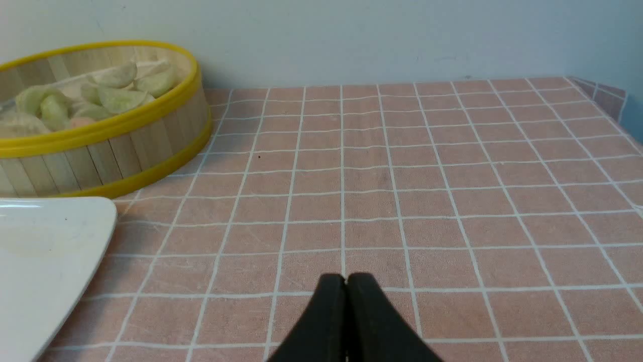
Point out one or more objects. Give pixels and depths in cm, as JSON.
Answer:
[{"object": "basket", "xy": [115, 150], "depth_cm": 40.8}]

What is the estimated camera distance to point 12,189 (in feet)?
1.32

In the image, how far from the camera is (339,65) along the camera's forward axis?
23.50 inches

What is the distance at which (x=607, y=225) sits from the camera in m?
0.36

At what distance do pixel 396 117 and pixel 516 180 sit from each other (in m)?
0.16

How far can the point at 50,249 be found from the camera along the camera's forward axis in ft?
1.19

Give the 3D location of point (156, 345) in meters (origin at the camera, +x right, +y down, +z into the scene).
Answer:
(-0.111, 0.099, 0.290)

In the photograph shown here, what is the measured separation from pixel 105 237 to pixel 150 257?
36 mm

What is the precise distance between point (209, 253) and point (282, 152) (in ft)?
0.52

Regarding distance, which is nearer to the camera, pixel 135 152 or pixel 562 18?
pixel 135 152

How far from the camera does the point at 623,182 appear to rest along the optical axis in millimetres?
401

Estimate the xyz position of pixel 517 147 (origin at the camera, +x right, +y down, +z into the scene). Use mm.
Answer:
(187, -42, 460)

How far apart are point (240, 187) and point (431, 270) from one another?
0.646ft

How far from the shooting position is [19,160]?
1.260 feet

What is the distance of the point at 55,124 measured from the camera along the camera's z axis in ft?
1.58

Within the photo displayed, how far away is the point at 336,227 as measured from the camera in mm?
374

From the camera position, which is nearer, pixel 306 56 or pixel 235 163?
pixel 235 163

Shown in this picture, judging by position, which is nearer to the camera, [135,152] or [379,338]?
[379,338]
